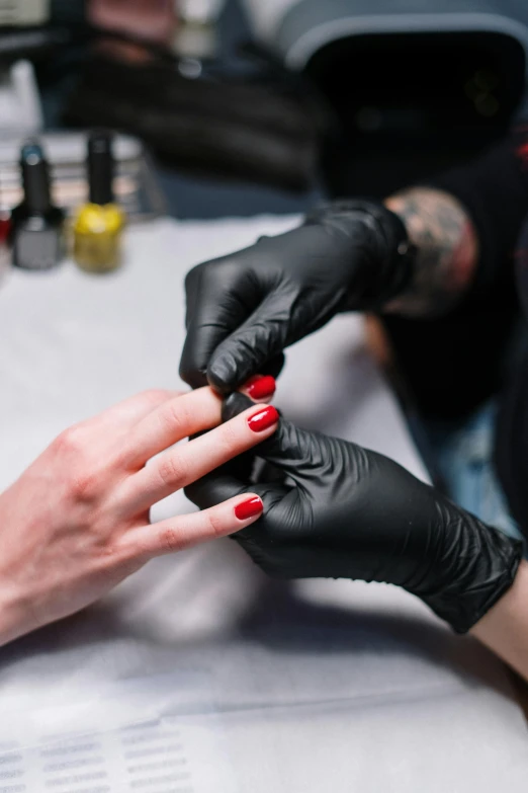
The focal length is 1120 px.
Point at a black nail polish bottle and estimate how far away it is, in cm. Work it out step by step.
Pixel: (36, 216)
Endpoints: (32, 142), (38, 268)
Apparent size = sqrt((38 - 32)**2 + (268 - 142)**2) = 126 px
True size ~ 7.4 cm
Distance = focal length * true size / apparent size = 1120 * 7.4 / 126 = 65.8 cm
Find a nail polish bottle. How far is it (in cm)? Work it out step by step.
Pixel: (99, 212)
Endpoints: (97, 271), (101, 131)
Apparent size = sqrt((101 - 97)**2 + (271 - 131)**2) = 140 px
True size ~ 8.3 cm
Distance = focal length * true size / apparent size = 1120 * 8.3 / 140 = 66.4 cm
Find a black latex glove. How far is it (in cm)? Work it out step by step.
Pixel: (365, 525)
Endpoints: (220, 470), (511, 582)
Apparent size = sqrt((511 - 220)**2 + (582 - 470)**2) = 312 px
True size ~ 14.7 cm
Distance = focal length * true size / apparent size = 1120 * 14.7 / 312 = 52.8 cm
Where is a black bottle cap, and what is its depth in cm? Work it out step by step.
Pixel: (100, 167)
Endpoints: (99, 130), (101, 204)
Apparent size = sqrt((101 - 99)**2 + (204 - 130)**2) = 74 px
True size ~ 4.4 cm
Distance = focal length * true size / apparent size = 1120 * 4.4 / 74 = 66.6 cm
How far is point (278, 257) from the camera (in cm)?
57.9
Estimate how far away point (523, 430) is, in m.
0.605
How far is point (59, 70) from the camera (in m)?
0.793
